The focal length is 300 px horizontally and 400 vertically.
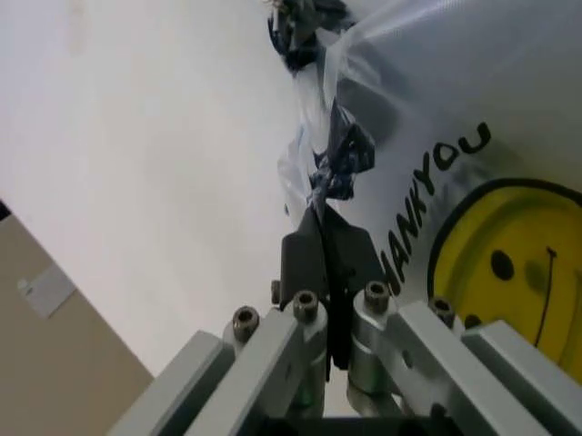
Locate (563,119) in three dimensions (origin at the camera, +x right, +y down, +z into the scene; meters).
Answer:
(0.159, -0.043, 0.169)

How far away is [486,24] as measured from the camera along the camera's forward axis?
6.68 inches

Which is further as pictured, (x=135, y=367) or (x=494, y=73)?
(x=135, y=367)

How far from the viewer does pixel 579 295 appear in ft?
0.595

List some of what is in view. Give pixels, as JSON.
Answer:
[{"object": "bag", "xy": [339, 161]}]

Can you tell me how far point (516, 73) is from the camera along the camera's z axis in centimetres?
17.0

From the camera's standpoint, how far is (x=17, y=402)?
1619 millimetres

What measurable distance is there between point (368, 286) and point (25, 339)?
231.4 cm

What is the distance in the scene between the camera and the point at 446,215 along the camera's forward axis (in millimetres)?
211

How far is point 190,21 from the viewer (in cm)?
29.1

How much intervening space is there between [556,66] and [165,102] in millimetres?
351

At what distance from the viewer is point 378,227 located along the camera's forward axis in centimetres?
24.5

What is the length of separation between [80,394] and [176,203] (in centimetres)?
187.9

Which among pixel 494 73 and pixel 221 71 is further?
pixel 221 71

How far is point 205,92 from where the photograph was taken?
0.317 m

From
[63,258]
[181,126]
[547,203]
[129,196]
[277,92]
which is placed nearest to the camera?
[547,203]

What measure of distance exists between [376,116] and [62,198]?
643 millimetres

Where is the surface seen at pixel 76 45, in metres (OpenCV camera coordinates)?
(-0.277, -0.170, 0.386)
